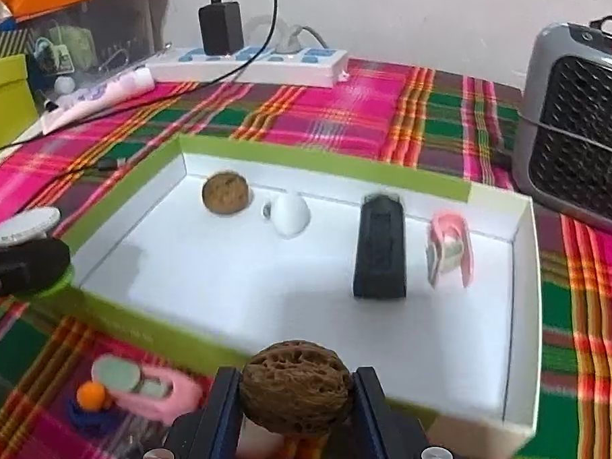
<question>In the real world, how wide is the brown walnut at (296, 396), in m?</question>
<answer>0.029 m</answer>
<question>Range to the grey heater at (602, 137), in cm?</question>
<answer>19.3 cm</answer>
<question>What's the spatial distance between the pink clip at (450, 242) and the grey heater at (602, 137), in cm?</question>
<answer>12.7 cm</answer>
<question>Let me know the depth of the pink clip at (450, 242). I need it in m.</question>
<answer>0.210 m</answer>
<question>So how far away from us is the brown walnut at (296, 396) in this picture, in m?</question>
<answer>0.101 m</answer>
